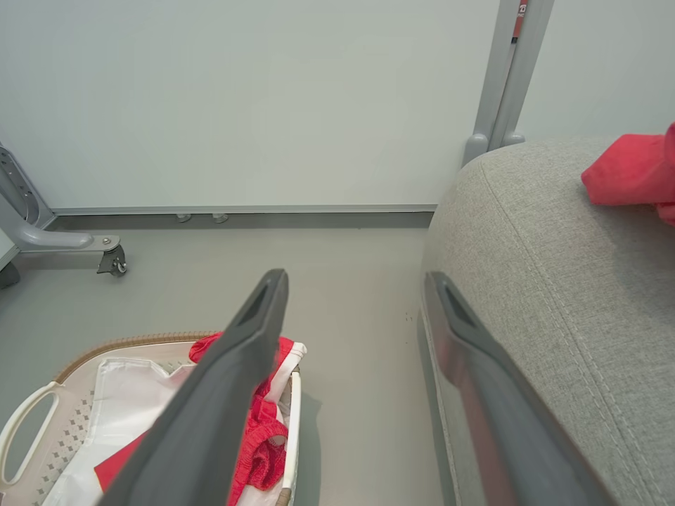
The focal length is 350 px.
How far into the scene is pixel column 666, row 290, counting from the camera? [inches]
8.1 inches.
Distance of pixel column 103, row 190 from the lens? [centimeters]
75.6 centimeters.
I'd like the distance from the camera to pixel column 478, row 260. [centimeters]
31.2 centimeters.
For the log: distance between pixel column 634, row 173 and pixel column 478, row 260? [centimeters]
12.9 centimeters.
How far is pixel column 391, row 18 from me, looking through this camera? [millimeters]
526 millimeters.
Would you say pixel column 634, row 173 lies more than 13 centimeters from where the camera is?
Yes.
